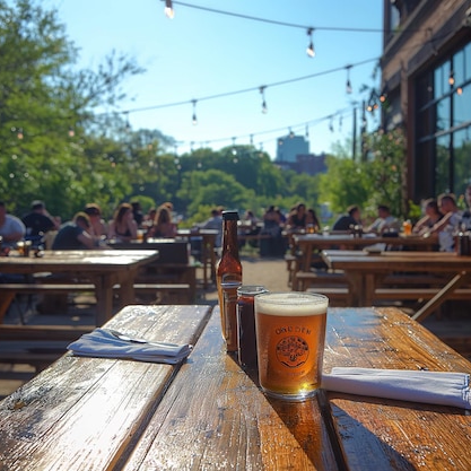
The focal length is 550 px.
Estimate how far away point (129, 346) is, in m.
1.425
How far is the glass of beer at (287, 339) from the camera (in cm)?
109.1
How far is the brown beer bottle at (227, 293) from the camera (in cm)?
144.3
